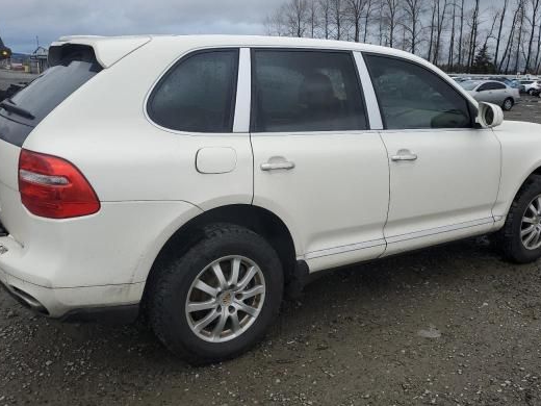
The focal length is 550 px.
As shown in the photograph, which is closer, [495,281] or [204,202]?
[204,202]

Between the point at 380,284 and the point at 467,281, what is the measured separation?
0.71 metres

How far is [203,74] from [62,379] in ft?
5.99

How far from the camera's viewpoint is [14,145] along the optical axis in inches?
107

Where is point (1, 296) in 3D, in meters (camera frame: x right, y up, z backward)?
(-1.95, -0.67, -3.95)

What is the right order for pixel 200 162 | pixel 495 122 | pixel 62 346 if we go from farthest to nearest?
1. pixel 495 122
2. pixel 62 346
3. pixel 200 162

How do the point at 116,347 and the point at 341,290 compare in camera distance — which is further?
the point at 341,290

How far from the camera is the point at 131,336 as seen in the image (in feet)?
11.2

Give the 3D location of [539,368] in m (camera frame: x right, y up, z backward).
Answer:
(1.53, -0.94, -3.09)

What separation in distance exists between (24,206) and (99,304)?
23.2 inches

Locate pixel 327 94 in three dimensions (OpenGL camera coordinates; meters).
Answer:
(0.35, 0.67, -3.39)

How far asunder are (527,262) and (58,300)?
380 cm

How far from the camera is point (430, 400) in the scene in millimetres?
2799

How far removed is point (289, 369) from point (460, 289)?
5.64 ft

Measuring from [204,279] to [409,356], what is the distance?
1.30 metres

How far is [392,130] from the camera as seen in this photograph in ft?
11.7

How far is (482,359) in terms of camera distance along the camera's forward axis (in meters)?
3.17

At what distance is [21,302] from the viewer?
2.74 metres

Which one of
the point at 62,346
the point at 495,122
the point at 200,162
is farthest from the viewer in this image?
the point at 495,122

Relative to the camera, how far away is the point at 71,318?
262 centimetres

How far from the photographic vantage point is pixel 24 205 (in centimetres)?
261

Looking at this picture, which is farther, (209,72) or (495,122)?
(495,122)

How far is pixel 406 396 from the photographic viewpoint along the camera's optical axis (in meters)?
2.83
